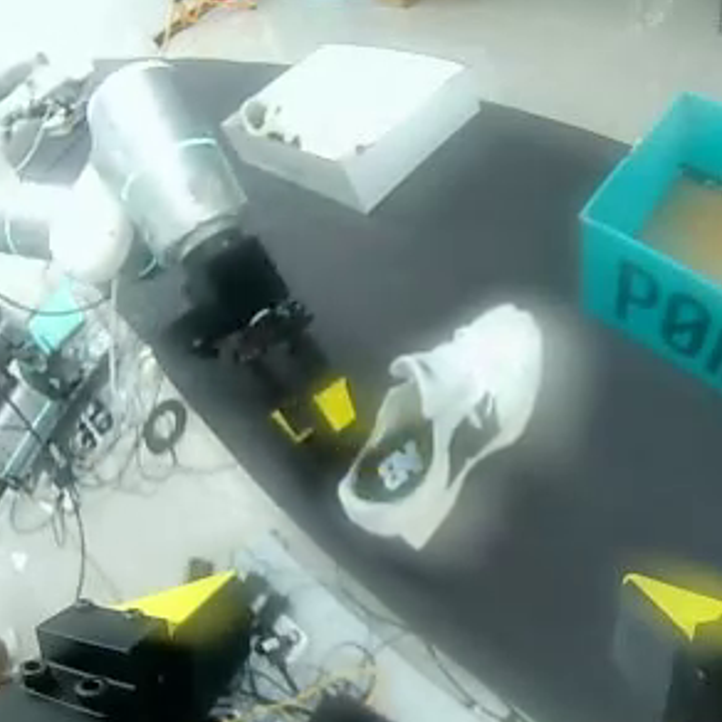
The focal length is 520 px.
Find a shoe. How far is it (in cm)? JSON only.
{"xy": [463, 399], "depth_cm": 48.9}
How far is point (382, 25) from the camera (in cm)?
255.0
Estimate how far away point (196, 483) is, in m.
1.536
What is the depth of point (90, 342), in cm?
183.7
